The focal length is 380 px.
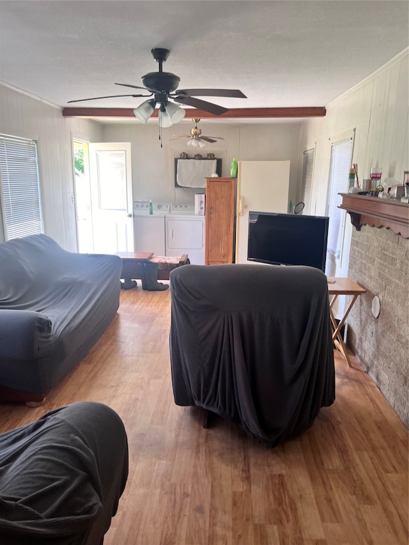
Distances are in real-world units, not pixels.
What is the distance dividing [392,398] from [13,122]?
13.3ft

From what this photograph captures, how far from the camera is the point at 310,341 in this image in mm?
1887

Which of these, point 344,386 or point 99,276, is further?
point 99,276

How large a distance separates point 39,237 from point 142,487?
108 inches

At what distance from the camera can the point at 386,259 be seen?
8.35 feet

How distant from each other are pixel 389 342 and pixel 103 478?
6.73 ft

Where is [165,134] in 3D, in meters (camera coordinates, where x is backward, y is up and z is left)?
(-6.32, 2.30, 0.64)

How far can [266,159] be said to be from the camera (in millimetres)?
6316

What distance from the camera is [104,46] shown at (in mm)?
2498

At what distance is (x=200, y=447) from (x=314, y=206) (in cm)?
379

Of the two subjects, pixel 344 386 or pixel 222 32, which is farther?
pixel 344 386

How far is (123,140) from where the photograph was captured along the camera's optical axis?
648 cm

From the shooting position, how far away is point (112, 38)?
2.36 metres

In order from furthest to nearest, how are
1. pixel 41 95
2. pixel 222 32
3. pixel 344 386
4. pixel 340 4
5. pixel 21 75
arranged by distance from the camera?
pixel 41 95 → pixel 21 75 → pixel 344 386 → pixel 222 32 → pixel 340 4

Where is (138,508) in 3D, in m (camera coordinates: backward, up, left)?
(-1.68, -1.05, 0.29)

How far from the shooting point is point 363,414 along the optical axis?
7.73 ft

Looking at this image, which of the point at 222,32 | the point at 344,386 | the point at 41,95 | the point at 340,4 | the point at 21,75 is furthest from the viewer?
the point at 41,95

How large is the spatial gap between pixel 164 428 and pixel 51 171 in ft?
11.7

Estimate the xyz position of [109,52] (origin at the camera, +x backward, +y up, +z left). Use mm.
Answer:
(-2627, 1522, 657)

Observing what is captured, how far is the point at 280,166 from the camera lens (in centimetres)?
566

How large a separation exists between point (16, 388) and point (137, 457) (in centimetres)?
95

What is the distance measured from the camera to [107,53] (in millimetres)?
2654
